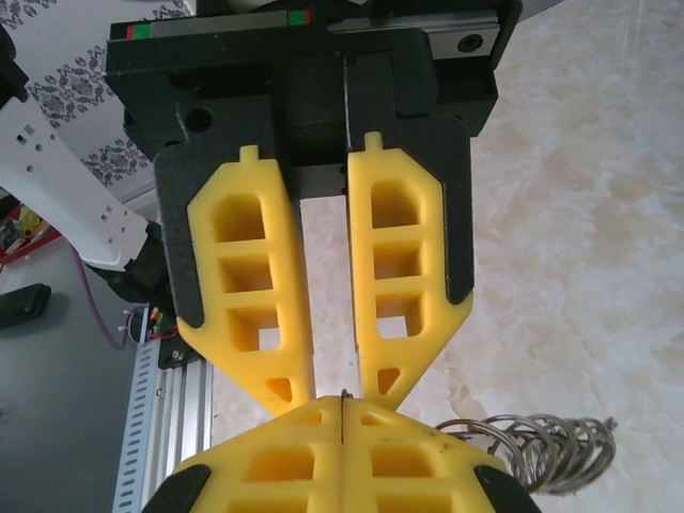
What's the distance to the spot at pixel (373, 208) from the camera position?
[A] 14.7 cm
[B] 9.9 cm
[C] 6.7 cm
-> [B]
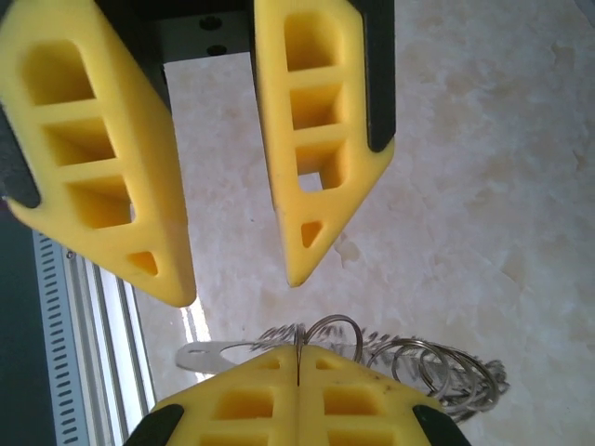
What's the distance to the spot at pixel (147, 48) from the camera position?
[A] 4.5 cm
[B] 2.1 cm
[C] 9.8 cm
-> [C]
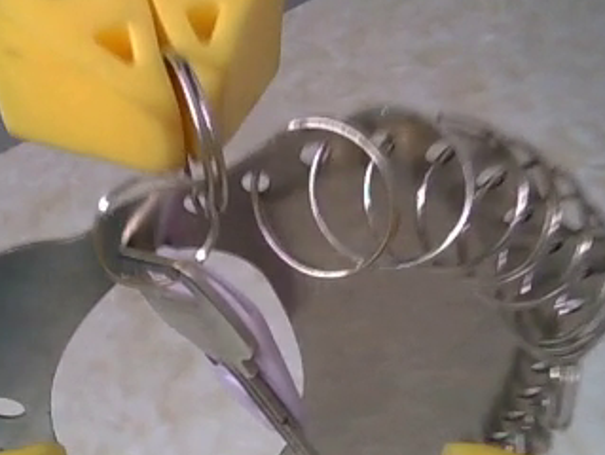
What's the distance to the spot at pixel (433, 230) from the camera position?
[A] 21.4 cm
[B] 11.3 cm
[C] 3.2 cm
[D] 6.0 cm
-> [B]
